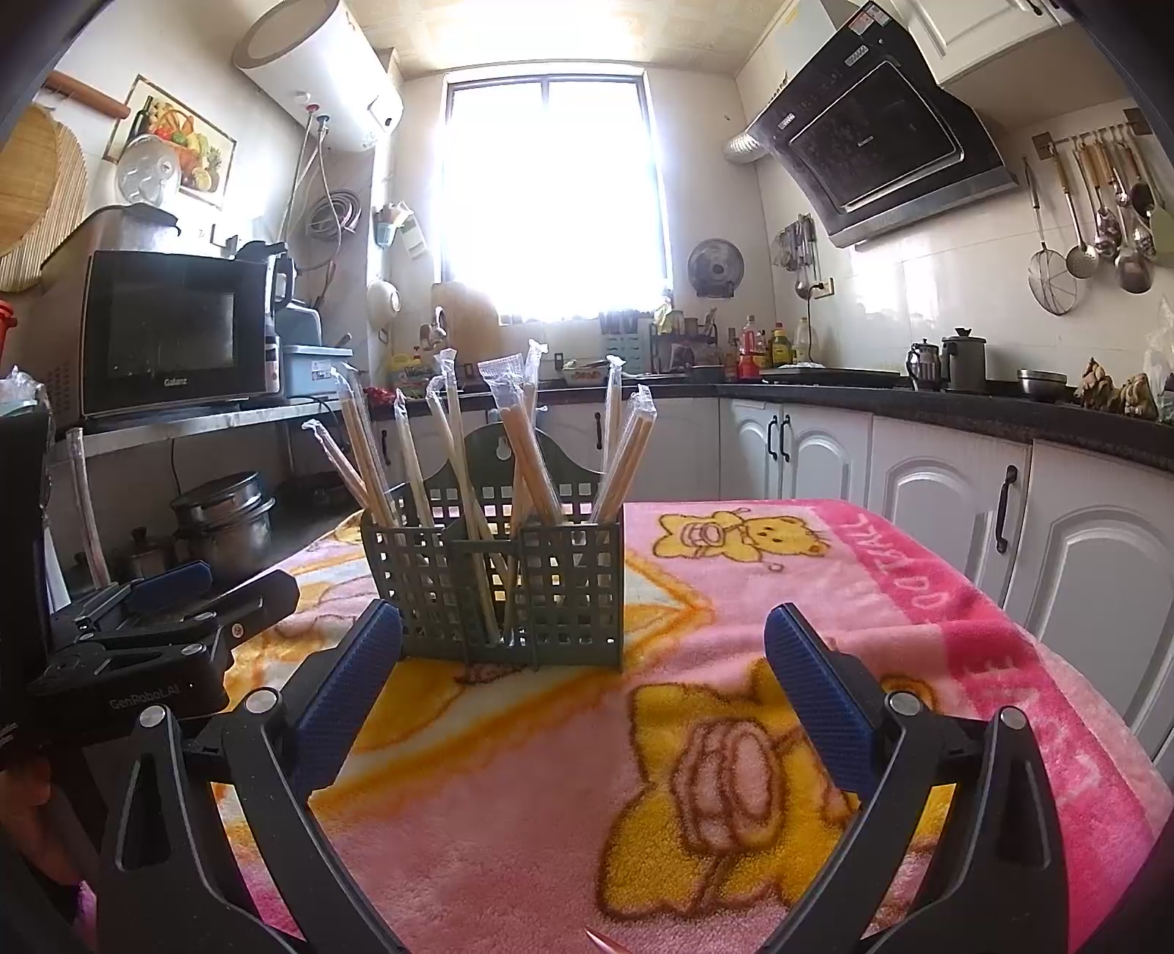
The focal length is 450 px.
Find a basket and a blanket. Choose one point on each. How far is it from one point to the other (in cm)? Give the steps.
Basket: pixel (569, 594), depth: about 27.8 cm
Blanket: pixel (662, 806), depth: about 16.9 cm
Gap across the image: about 9.3 cm
Depth gap = 27.8 - 16.9 = 10.9 cm
Straight-line distance = sqrt(gap across the image^2 + depth gap^2) = sqrt(9.3^2 + 10.9^2) = 14.3 cm
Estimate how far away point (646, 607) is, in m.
0.367
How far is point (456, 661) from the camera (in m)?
0.300
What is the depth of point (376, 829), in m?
0.149
